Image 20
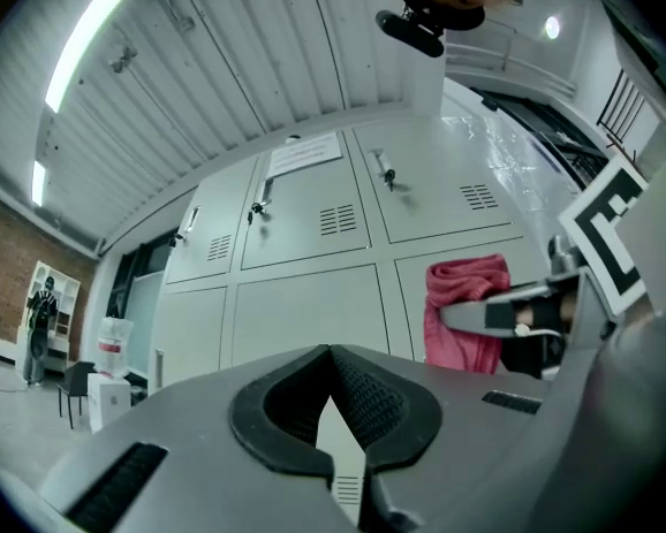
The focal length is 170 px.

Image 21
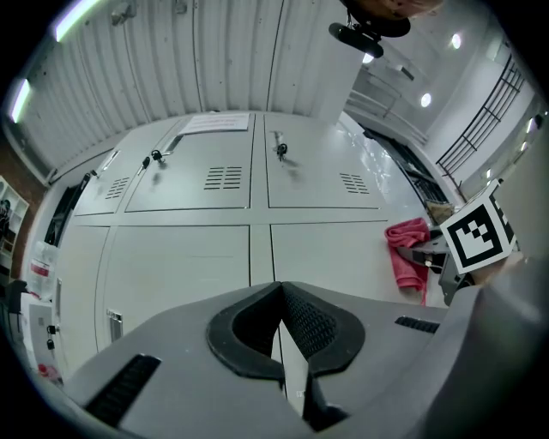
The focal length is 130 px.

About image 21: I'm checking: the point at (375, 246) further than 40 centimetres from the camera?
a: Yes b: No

b: No

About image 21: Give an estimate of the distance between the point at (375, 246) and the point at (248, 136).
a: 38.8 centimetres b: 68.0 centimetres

a: 38.8 centimetres

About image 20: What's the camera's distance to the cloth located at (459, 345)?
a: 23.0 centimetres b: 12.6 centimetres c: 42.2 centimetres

b: 12.6 centimetres

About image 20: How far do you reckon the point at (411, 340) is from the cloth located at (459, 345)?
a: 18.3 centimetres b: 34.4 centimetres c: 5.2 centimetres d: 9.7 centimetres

d: 9.7 centimetres

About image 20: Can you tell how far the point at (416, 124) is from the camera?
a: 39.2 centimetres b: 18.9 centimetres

a: 39.2 centimetres

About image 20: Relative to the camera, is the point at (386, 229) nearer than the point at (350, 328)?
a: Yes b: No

b: No

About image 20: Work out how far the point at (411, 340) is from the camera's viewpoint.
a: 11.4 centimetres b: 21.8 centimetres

b: 21.8 centimetres

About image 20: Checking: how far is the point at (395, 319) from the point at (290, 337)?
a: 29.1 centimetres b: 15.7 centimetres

b: 15.7 centimetres

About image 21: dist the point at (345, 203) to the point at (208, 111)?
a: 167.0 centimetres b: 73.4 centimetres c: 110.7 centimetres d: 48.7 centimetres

a: 167.0 centimetres

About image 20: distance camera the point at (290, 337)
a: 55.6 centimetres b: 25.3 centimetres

b: 25.3 centimetres

